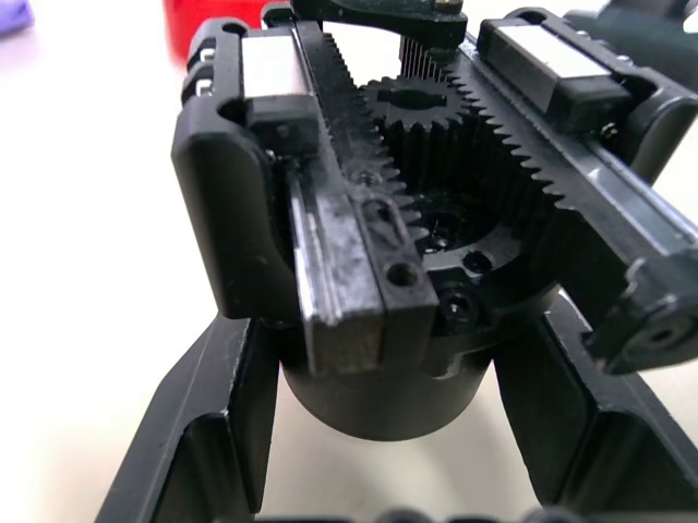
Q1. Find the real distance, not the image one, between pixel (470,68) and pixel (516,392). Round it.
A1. roughly 6 cm

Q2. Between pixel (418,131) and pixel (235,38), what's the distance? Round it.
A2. roughly 3 cm

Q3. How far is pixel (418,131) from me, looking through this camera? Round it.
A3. roughly 6 cm

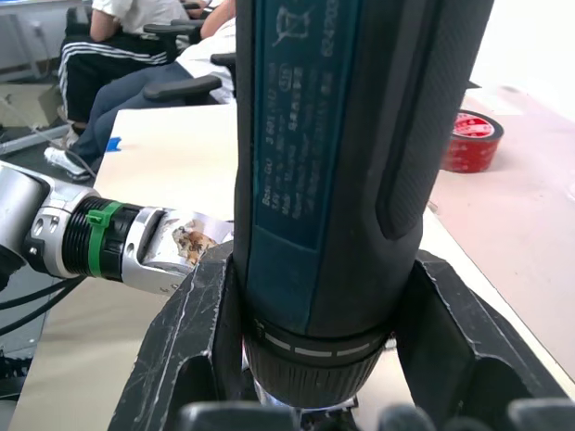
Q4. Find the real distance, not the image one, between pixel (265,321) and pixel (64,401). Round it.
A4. roughly 24 cm

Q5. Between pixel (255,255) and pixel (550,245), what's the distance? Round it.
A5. roughly 42 cm

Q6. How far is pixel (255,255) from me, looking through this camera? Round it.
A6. roughly 7 cm

